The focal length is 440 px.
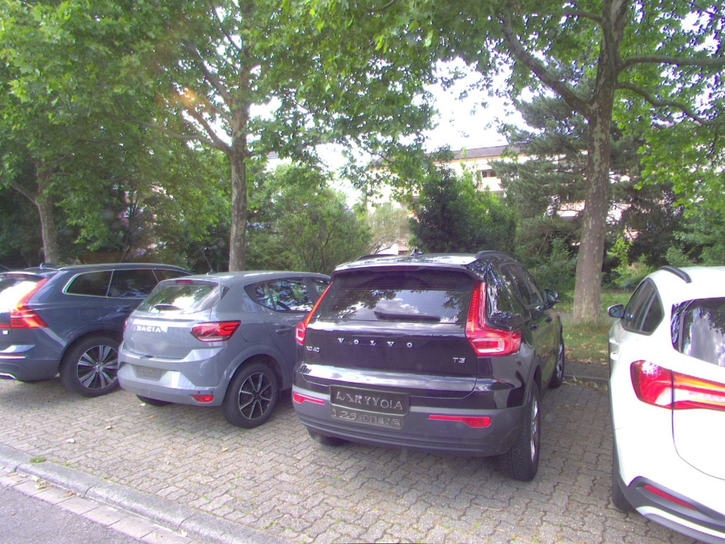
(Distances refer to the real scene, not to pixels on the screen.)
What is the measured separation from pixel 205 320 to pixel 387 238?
26228mm

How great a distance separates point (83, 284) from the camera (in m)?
6.06

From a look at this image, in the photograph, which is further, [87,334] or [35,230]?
[35,230]

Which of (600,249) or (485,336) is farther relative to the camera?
(600,249)

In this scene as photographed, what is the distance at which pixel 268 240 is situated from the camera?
35.8 metres

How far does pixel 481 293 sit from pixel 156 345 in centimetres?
313

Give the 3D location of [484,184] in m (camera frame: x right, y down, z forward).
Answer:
(5.12, -3.52, 18.48)

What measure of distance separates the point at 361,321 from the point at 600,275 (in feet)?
23.1

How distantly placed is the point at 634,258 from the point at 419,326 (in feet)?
94.5

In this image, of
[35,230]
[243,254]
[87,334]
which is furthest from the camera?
[35,230]

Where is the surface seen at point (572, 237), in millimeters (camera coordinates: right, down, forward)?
(12316, -1946, 25560)

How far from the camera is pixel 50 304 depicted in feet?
17.9

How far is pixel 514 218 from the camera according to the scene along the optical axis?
50.4 ft

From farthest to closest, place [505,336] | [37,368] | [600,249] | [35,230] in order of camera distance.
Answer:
[35,230], [600,249], [37,368], [505,336]

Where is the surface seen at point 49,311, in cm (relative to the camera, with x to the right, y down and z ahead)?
(-369, 45, 543)

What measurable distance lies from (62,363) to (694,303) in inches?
250

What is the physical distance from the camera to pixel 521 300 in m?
3.58

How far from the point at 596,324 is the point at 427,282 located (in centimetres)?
657

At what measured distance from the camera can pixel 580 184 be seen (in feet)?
70.4

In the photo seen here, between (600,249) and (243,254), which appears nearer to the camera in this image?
(600,249)

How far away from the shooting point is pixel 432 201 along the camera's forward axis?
15708 millimetres

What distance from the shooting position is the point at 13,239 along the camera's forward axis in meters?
23.7

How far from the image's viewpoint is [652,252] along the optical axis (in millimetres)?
24719
